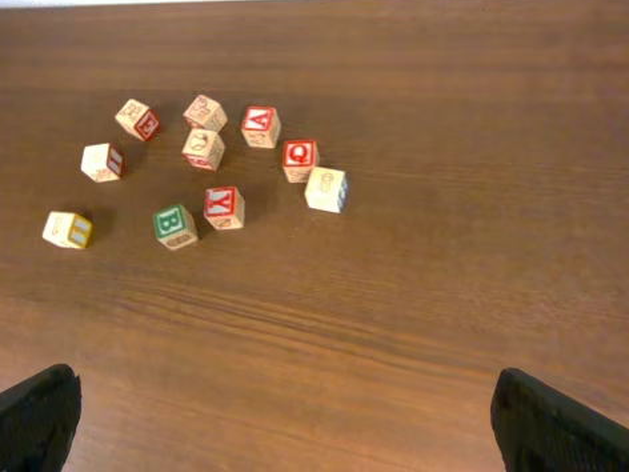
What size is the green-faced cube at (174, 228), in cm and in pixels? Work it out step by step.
Physical size: about 4.0 cm
Edge pixels: (168, 208), (181, 246)
Apparent size = sqrt((181 - 168)^2 + (246 - 208)^2) = 40 px
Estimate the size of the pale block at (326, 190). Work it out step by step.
Physical size: about 4.0 cm
Edge pixels: (323, 210), (330, 169)
Apparent size = sqrt((330 - 323)^2 + (210 - 169)^2) = 42 px
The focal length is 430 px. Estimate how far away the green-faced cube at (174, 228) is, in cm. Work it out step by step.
Distance from the camera = focal length * physical size / apparent size = 430 * 4.0 / 40 = 43.0 cm
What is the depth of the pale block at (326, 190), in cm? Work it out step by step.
Distance from the camera = focal length * physical size / apparent size = 430 * 4.0 / 42 = 41.0 cm
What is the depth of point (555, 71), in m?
0.445
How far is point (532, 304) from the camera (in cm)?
35.8
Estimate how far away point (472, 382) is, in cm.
34.3
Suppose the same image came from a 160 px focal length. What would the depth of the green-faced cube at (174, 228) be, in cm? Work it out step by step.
Distance from the camera = focal length * physical size / apparent size = 160 * 4.0 / 40 = 16.0 cm
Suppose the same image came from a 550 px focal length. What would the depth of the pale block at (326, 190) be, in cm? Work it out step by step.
Distance from the camera = focal length * physical size / apparent size = 550 * 4.0 / 42 = 52.4 cm
